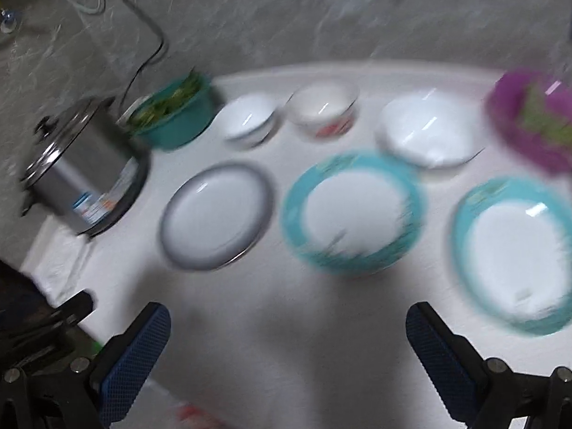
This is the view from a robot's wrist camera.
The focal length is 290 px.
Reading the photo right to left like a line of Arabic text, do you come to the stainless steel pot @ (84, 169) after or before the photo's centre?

After.

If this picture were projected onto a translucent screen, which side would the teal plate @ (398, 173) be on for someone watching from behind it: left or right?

Left.

